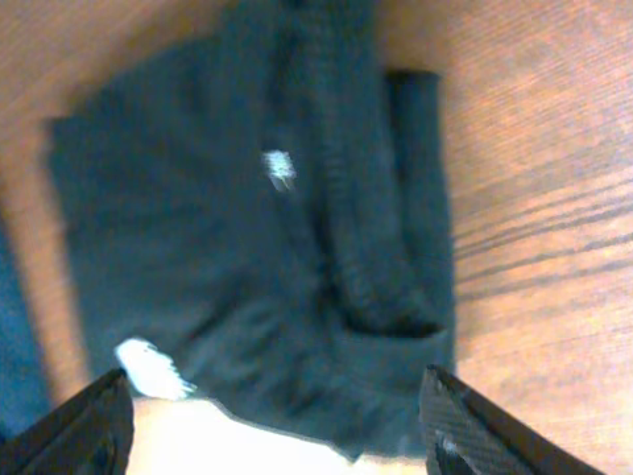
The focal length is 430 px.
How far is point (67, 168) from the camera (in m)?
0.201
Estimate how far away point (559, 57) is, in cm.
14.9
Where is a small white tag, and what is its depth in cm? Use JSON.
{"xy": [148, 364], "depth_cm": 20.2}
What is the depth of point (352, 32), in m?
0.139
